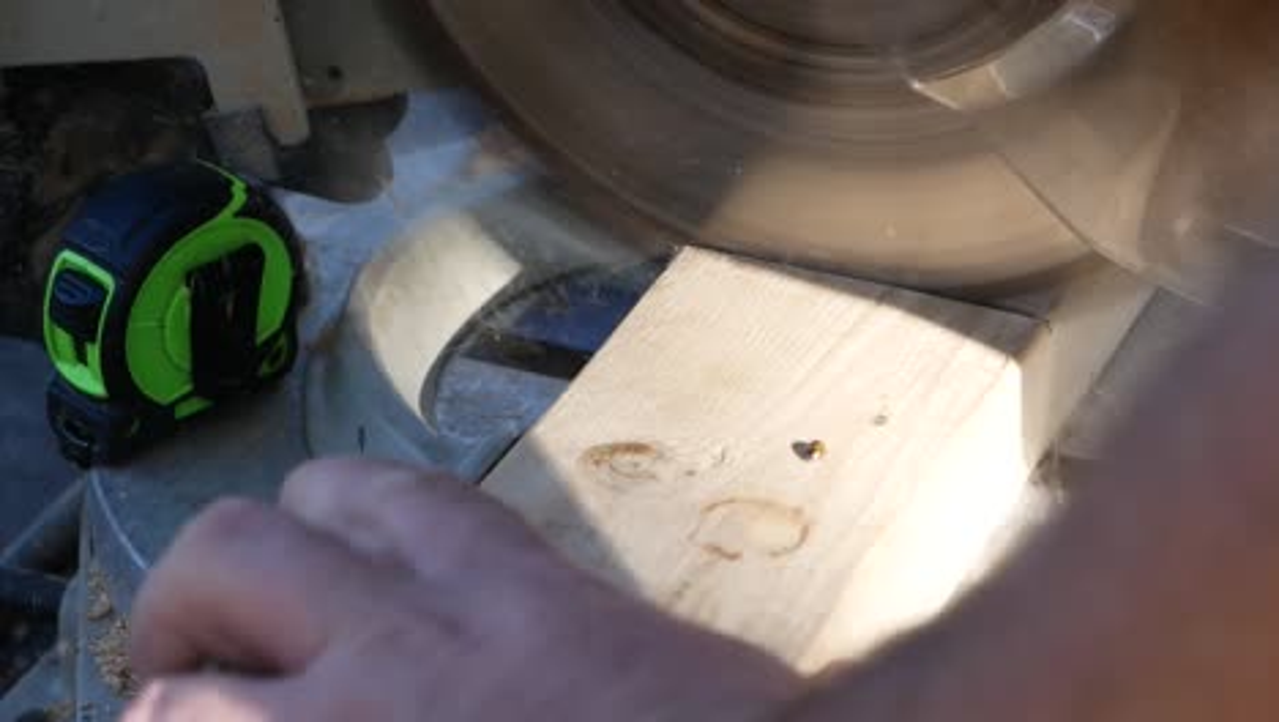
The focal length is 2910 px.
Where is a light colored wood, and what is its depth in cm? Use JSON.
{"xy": [741, 479], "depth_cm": 64.2}
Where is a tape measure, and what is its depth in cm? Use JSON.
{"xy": [165, 307], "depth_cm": 79.6}
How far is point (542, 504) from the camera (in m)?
0.632
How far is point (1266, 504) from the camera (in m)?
0.430
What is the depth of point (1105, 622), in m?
0.434
